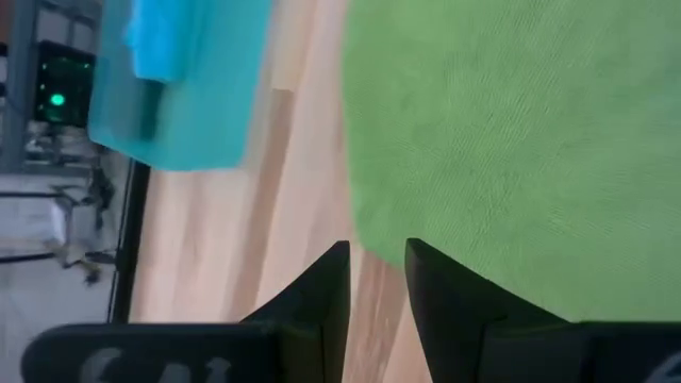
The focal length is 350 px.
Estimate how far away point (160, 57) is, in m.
0.340
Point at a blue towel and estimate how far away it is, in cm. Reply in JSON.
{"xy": [160, 27], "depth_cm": 33.3}
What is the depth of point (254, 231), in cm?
30.7
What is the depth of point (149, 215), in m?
0.418
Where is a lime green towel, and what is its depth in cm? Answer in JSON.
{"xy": [512, 96], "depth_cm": 18.8}
